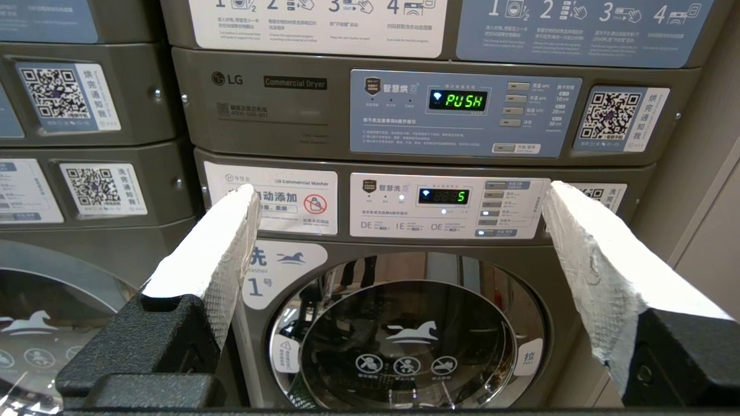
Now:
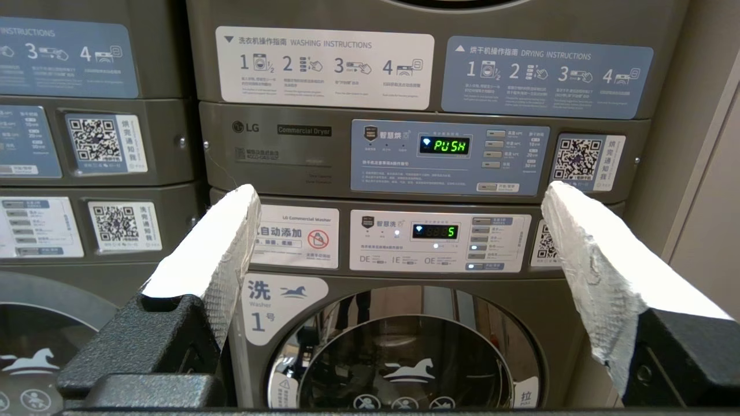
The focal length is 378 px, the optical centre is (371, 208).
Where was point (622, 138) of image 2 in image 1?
[665, 91]
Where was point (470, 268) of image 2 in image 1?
[480, 234]
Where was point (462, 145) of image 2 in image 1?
[478, 100]
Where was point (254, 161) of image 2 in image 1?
[240, 118]
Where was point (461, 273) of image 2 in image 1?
[470, 239]
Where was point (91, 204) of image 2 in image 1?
[63, 167]
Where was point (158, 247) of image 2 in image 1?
[143, 211]
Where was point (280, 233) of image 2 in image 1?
[273, 197]
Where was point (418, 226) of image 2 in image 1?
[425, 191]
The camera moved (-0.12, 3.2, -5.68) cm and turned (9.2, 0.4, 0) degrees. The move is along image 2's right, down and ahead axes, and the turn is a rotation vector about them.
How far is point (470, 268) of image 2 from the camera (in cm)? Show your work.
In image 1: (480, 234)
Lens distortion: small
Corrected for the turn = (480, 234) rotated by (-9.2, -0.4, 0) degrees = (480, 296)
Disparity in y = 296 - 268 = 28 px
Pixels from centre = 296 - 208 = 88 px
Depth = (focal length · move down - pixels from centre · move ahead) / disparity = (378 · 3.2 - 88 · (-5.68)) / 28 = (1209.6 - (-499.84)) / 28 = 1709.44 / 28 = 61.1 cm
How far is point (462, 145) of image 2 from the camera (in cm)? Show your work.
In image 1: (478, 100)
Lens distortion: small
Corrected for the turn = (478, 100) rotated by (-9.2, -0.4, 0) degrees = (472, 163)
Disparity in y = 163 - 145 = 18 px
Pixels from centre = 163 - 208 = -45 px
Depth = (focal length · move down - pixels from centre · move ahead) / disparity = (378 · 3.2 - (-45) · (-5.68)) / 18 = (1209.6 - 255.6) / 18 = 954 / 18 = 53.0 cm
